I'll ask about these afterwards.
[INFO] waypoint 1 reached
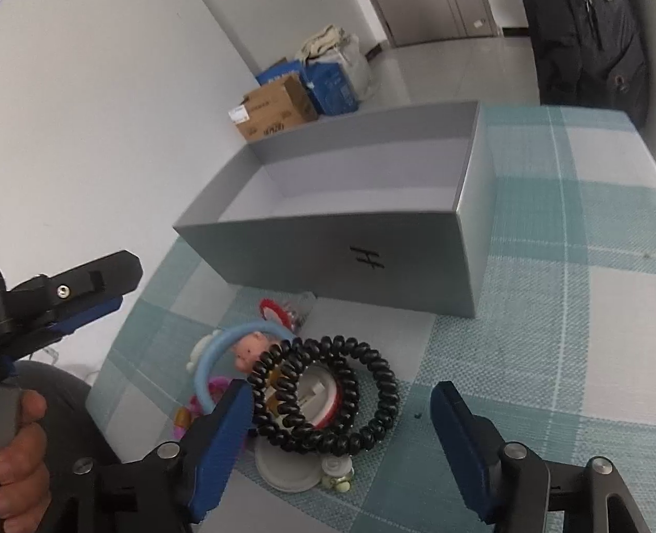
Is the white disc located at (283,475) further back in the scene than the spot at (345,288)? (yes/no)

no

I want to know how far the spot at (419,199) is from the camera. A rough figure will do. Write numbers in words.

twenty centimetres

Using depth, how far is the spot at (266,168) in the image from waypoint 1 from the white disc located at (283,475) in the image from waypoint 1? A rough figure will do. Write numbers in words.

twenty-three centimetres

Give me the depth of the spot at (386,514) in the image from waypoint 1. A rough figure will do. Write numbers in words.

ten centimetres

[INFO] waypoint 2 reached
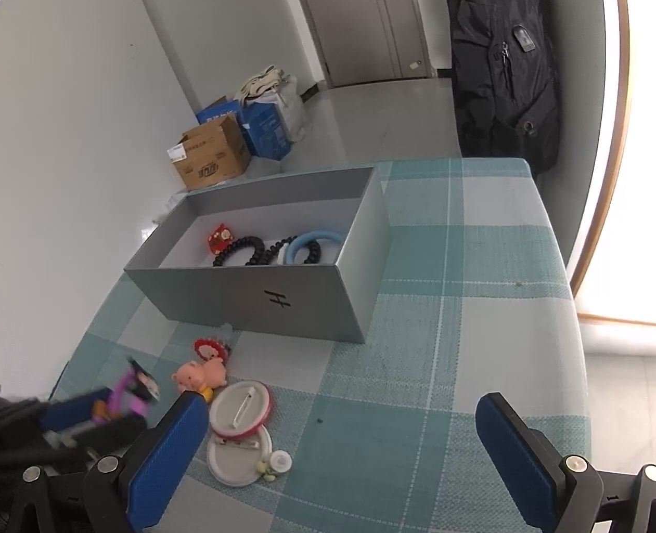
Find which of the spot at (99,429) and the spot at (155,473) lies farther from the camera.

the spot at (99,429)

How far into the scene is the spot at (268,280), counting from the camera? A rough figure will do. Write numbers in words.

seventeen centimetres

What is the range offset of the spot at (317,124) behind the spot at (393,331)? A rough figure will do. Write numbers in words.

one hundred fifty-eight centimetres

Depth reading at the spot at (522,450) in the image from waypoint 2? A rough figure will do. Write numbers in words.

six centimetres

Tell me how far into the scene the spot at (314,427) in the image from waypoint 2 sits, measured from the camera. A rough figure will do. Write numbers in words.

fifteen centimetres

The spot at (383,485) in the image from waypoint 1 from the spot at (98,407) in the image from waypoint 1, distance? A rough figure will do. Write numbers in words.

twenty-seven centimetres

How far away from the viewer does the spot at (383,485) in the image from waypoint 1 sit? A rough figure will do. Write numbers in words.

ten centimetres

